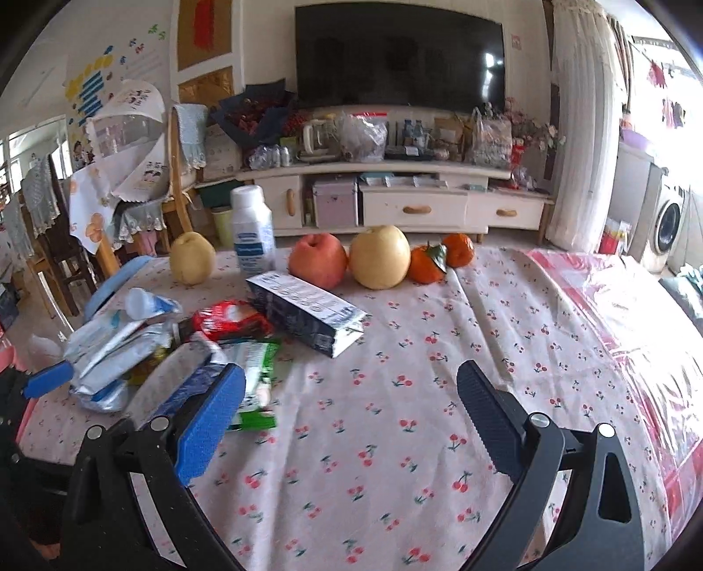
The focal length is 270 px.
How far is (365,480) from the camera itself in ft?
0.524

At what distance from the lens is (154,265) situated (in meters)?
0.441

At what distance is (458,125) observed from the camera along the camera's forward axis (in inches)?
48.56

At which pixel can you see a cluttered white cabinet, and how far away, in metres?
(396, 193), 1.275 metres

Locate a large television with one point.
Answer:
(398,55)

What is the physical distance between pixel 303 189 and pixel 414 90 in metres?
0.857

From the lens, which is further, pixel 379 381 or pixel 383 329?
pixel 383 329

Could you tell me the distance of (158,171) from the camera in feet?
3.236

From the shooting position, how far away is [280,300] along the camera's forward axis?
0.870 ft

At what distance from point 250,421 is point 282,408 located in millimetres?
32

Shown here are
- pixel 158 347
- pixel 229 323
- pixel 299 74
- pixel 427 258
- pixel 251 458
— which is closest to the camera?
pixel 251 458

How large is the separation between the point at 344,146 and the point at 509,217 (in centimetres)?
99.4

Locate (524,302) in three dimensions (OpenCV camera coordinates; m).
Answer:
(0.230, 0.016, 0.311)

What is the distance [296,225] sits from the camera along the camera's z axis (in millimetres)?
1377

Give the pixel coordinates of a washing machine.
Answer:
(670, 229)

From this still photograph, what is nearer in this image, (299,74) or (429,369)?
(429,369)

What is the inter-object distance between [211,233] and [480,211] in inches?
62.66

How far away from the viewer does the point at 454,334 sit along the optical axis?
0.276 m

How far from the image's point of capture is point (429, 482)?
154 mm

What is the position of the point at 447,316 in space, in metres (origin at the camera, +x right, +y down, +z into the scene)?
(0.109, 0.030, 0.300)
